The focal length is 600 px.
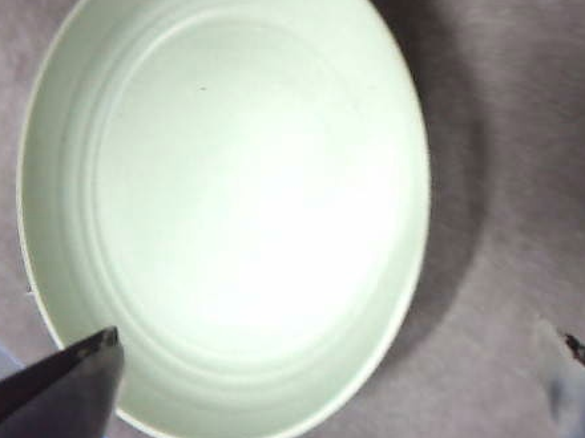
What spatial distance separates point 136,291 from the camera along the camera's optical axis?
0.907 ft

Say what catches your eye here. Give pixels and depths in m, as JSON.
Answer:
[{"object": "plate", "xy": [225, 177], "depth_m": 0.249}]

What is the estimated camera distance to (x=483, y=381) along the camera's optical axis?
0.661ft

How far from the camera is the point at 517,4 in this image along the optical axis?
0.19 meters

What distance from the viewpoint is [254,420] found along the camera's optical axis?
0.758 ft

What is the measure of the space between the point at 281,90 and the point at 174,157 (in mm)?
60

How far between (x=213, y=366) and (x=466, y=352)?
10.6 centimetres

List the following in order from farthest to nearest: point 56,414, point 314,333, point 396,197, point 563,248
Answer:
point 314,333, point 396,197, point 563,248, point 56,414

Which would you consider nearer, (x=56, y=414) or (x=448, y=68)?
(x=56, y=414)

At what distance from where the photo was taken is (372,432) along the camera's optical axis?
22.4cm

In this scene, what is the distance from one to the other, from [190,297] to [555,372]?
6.73 inches

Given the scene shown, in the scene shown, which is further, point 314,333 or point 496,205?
point 314,333

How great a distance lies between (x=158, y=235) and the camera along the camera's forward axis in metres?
0.27

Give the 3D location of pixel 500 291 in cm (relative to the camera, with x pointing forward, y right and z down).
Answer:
(19.8, 7.0, 2.4)

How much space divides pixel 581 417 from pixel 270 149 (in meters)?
0.15

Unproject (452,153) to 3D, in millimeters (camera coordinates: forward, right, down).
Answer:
(205, 56, -23)

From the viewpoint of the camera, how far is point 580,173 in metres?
0.18

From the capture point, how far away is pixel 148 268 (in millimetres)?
273
